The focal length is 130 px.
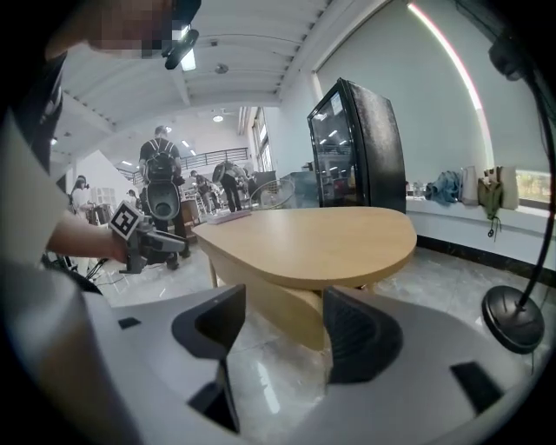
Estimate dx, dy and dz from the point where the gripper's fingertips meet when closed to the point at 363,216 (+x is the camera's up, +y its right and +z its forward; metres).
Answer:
(0.065, 0.246, 0.248)

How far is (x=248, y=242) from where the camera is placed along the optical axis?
0.973 feet

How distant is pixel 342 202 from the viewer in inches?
26.32

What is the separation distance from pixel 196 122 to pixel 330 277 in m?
8.506

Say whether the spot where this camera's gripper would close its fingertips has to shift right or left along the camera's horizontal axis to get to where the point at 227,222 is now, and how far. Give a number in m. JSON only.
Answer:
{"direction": "left", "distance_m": 0.289}

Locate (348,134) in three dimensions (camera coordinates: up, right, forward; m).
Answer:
(0.390, 0.295, 0.490)

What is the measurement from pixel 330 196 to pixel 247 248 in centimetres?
65.0

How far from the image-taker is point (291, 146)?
8.455ft

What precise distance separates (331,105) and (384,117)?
305mm

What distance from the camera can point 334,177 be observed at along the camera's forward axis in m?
0.684

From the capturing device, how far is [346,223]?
322mm

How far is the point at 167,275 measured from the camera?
1048mm

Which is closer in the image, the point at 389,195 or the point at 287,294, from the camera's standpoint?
the point at 287,294

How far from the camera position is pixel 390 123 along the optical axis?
0.509 m

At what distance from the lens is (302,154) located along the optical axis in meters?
2.248

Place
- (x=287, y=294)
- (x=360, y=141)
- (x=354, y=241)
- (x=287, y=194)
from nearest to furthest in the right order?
(x=287, y=294) → (x=354, y=241) → (x=360, y=141) → (x=287, y=194)

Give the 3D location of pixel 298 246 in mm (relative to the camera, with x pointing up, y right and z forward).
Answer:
(-46, 27, 233)

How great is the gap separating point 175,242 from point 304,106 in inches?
102.02

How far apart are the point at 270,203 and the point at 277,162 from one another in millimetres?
1704

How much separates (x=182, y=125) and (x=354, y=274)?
8626 millimetres

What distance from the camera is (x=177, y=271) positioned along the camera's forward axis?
1.120 metres

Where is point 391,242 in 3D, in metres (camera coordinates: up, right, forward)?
(-0.036, 0.175, 0.175)

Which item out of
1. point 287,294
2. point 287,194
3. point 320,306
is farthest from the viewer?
point 287,194

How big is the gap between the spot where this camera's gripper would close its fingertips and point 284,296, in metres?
0.062

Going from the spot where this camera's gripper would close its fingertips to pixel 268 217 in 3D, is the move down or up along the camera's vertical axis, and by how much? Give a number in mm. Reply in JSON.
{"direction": "up", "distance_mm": 68}

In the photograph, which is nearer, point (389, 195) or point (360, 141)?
point (360, 141)

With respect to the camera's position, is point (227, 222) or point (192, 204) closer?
point (227, 222)
